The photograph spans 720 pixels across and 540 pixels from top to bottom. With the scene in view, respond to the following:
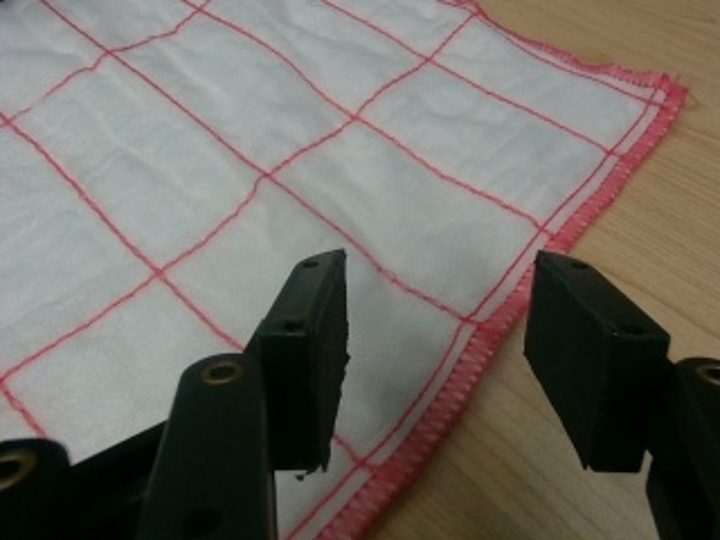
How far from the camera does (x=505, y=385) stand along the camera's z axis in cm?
13.2

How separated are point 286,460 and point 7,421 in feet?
0.328

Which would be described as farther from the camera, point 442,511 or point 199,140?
point 199,140

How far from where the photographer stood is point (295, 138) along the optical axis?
0.185 metres

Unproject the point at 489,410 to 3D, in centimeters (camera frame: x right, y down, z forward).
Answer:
(3.5, 3.8, 12.9)

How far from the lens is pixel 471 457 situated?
12.3cm

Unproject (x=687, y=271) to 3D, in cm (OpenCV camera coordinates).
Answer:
(10.4, 0.0, 14.9)

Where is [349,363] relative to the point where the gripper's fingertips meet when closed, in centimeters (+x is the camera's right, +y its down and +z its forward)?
(-1.9, 1.8, 2.7)

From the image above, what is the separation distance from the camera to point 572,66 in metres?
0.203

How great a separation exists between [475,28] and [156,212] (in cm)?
16.0

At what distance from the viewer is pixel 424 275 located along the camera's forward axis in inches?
5.98

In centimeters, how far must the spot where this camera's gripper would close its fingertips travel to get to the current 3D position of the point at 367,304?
3.8

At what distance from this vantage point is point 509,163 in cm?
17.5

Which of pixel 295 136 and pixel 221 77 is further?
pixel 221 77

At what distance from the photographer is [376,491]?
12.0 cm

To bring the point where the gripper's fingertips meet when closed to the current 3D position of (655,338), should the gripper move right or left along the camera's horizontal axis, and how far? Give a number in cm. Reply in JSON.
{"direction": "right", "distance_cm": 2.7}

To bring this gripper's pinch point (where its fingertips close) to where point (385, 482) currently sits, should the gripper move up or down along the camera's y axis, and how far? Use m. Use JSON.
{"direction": "down", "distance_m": 0.044}

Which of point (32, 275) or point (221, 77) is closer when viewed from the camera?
point (32, 275)

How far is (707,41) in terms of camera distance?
210mm

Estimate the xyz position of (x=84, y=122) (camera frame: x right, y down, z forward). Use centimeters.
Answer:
(-10.6, -5.7, 19.5)

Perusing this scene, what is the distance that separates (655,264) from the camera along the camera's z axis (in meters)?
0.150

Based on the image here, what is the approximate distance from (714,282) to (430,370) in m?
0.095

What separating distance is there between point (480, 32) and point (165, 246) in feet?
0.536

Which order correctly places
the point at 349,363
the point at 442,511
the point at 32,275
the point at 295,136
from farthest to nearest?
the point at 295,136
the point at 32,275
the point at 349,363
the point at 442,511

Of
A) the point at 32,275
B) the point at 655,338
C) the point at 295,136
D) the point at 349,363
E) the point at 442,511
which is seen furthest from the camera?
the point at 295,136

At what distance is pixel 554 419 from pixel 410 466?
0.041 meters

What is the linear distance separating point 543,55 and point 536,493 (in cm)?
17.8
